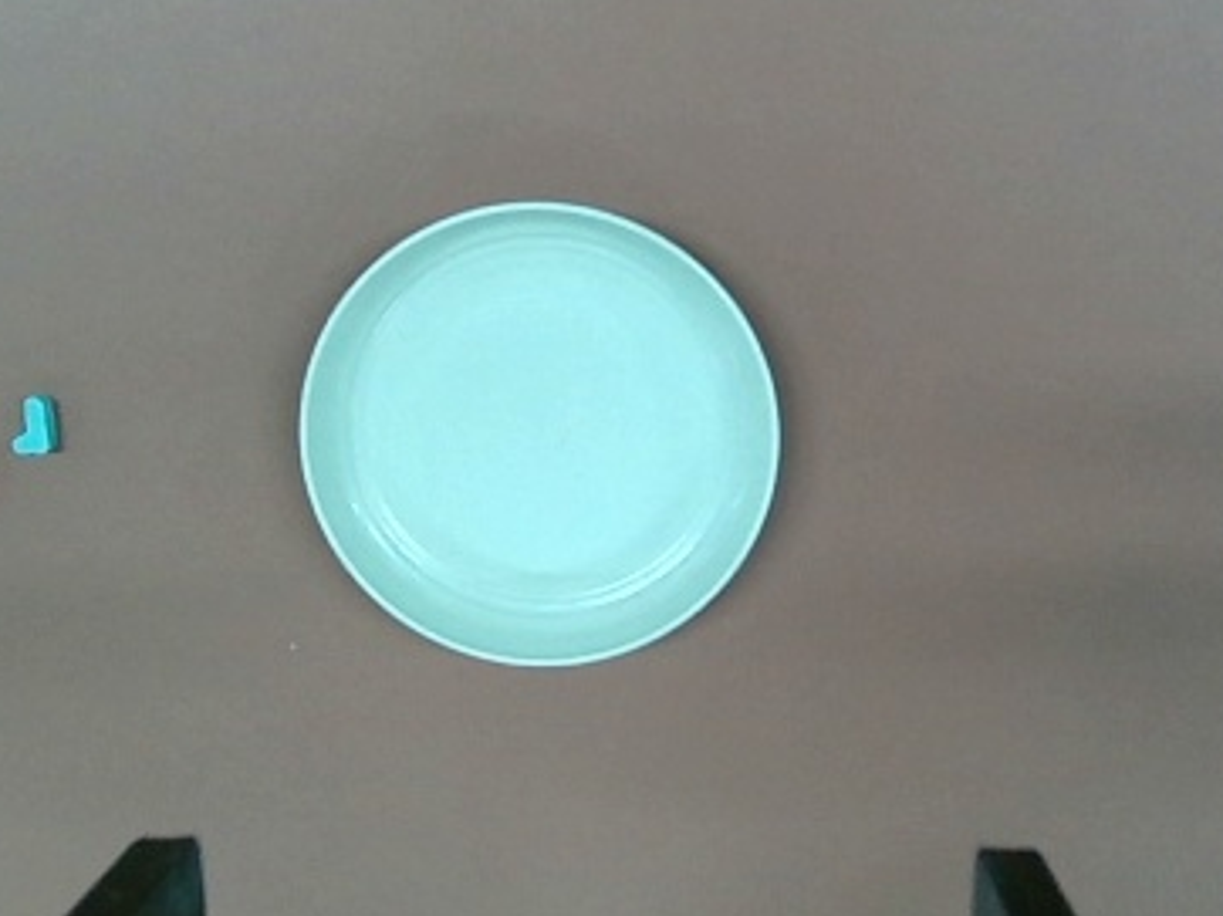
Can you estimate how wide the green plate actually is?
(A) 20.1 centimetres (B) 10.5 centimetres (C) 5.5 centimetres
Answer: A
Camera-to-green plate range?
(A) 30.0 centimetres (B) 56.5 centimetres
Answer: B
